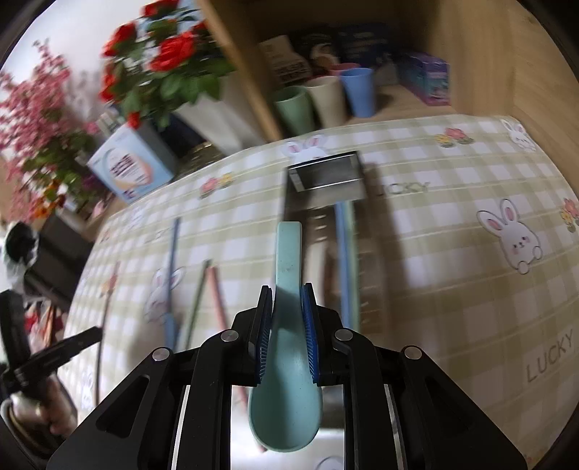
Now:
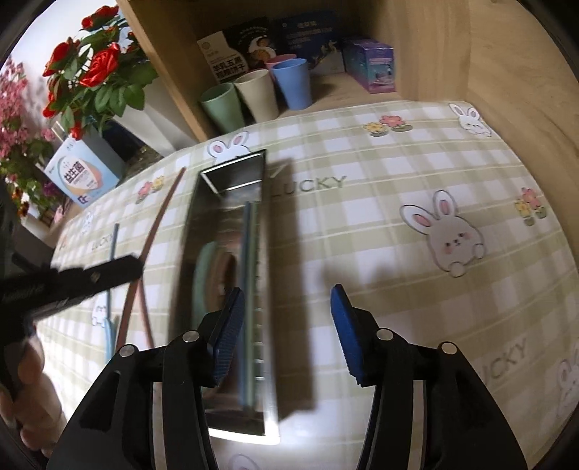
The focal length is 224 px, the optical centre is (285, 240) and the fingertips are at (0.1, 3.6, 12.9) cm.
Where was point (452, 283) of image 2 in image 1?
[521, 279]
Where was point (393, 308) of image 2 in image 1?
[481, 299]
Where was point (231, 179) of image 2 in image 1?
[316, 178]
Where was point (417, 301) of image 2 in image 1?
[496, 293]
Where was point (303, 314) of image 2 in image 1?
[408, 307]
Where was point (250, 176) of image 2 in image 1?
[337, 177]
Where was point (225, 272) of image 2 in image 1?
[322, 268]
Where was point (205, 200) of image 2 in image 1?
[291, 197]
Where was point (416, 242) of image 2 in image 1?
[492, 243]
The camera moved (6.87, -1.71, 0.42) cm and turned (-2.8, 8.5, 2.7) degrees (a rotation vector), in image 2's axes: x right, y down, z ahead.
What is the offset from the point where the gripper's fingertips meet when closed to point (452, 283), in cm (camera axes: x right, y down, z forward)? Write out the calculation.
In image 1: (521, 279)
Lens distortion: too large to triangulate
Depth ≈ 15.8 cm
Right of the camera ≈ 15.1 cm
Down from the camera ≈ 3.9 cm
Offset = (right, down, depth) - fingertips = (15.1, 3.9, 15.8) - (0.1, 3.6, 12.9) = (15.0, 0.3, 2.9) cm
Between the fingers? no
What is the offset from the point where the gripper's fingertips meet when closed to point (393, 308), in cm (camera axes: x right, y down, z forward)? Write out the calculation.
In image 1: (481, 299)
Lens distortion: too large to triangulate
Depth ≈ 16.4 cm
Right of the camera ≈ 8.9 cm
Down from the camera ≈ 5.7 cm
Offset = (right, down, depth) - fingertips = (8.9, 5.7, 16.4) - (0.1, 3.6, 12.9) = (8.8, 2.1, 3.5) cm
Between the fingers? no
